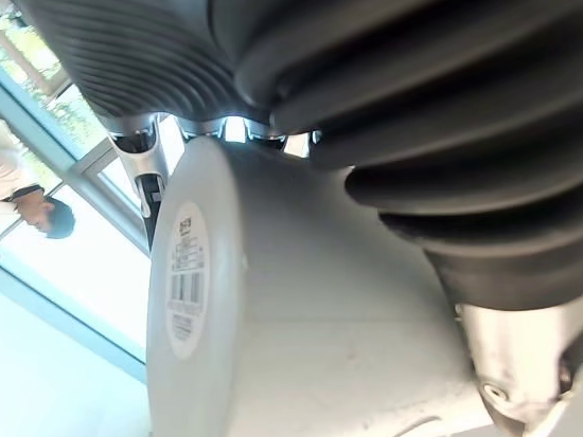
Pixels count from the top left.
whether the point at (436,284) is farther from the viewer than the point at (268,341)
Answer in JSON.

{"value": true}

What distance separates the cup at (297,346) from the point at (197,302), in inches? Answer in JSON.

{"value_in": 1.1}

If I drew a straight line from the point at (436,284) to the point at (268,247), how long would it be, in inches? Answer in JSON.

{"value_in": 1.9}

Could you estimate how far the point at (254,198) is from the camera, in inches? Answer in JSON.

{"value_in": 2.9}

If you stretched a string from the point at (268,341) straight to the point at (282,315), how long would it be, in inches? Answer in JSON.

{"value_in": 0.2}

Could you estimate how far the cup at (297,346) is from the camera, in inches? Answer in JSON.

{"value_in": 2.6}

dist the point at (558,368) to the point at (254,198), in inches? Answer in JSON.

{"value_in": 3.1}

